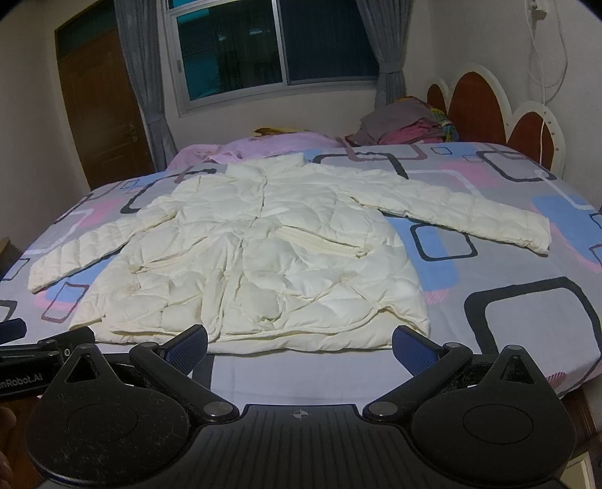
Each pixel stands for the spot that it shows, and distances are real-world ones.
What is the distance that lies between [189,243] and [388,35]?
2.121 meters

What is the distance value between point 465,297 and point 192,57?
2.425m

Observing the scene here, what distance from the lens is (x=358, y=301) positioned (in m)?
0.303

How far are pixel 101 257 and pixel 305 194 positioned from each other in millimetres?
462

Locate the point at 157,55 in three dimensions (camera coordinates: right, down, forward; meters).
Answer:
(-1.126, -1.624, 1.526)

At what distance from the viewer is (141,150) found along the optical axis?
199.7 centimetres

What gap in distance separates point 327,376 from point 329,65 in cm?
223.1

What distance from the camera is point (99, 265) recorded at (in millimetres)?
488

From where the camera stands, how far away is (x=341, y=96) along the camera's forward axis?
6.190ft

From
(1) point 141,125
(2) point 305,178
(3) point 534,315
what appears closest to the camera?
(3) point 534,315

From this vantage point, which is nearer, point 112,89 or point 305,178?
point 305,178

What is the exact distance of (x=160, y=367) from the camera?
0.074 metres

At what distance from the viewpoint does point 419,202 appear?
0.483 m

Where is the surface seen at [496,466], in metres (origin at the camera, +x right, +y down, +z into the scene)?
(0.037, 0.039, 0.033)

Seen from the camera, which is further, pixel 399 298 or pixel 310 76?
pixel 310 76

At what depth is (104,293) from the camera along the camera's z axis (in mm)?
371

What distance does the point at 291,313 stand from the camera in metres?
0.303

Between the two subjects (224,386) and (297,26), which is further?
(297,26)

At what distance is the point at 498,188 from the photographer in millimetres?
563

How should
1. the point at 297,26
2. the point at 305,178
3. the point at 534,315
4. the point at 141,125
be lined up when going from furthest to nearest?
1. the point at 141,125
2. the point at 297,26
3. the point at 305,178
4. the point at 534,315

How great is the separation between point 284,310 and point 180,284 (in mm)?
162

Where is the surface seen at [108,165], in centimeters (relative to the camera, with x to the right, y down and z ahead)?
(-179.6, -90.4, 204.4)

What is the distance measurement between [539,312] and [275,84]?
2213mm
